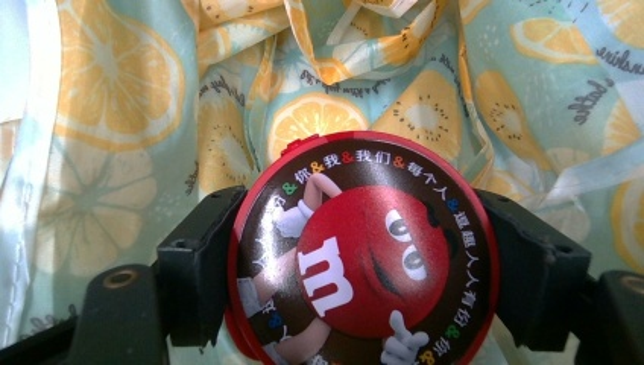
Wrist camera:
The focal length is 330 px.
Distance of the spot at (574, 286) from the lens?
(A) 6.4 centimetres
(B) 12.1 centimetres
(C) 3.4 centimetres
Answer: (A)
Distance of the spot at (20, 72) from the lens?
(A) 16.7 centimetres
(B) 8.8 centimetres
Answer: (A)
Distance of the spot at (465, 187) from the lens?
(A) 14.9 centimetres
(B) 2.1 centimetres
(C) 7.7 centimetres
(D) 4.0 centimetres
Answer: (C)
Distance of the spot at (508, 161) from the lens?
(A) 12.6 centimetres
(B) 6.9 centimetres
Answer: (A)
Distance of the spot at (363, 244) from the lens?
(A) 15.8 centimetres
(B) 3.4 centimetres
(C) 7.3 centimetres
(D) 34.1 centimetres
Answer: (C)
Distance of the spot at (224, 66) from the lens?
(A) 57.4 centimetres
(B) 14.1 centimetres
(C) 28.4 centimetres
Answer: (B)
